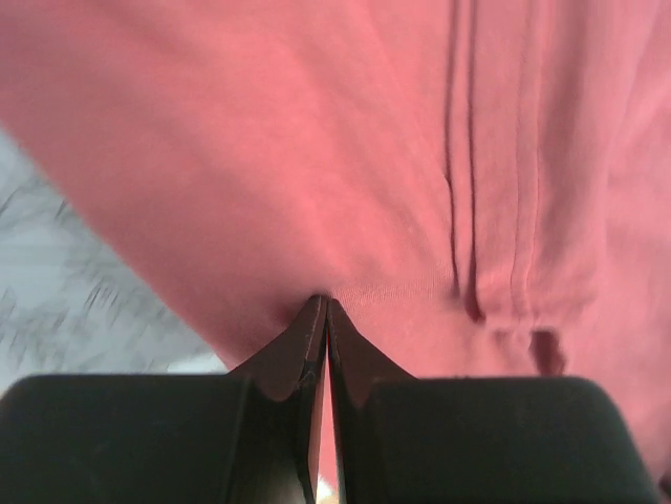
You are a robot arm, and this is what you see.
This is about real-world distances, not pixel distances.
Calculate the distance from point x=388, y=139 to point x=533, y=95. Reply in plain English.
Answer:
Around 6.3 cm.
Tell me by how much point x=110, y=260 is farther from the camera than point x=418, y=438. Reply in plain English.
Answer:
9.0 cm behind.
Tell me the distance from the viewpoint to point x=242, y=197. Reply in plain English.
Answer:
Close to 12.3 cm.
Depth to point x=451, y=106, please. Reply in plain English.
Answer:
About 14.6 cm from the camera.
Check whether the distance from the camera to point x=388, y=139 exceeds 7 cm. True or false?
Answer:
True
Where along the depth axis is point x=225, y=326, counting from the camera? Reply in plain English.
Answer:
I'd estimate 13.7 cm.
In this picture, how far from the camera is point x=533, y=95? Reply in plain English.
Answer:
Maybe 15.5 cm.
